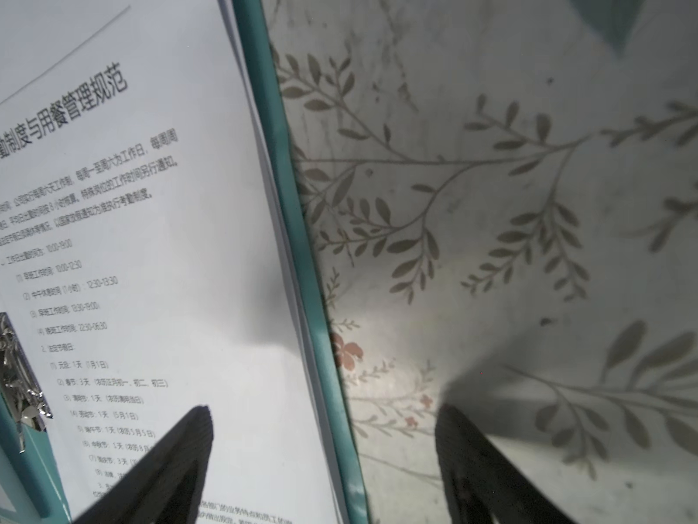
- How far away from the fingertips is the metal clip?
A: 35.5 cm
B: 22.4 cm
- B
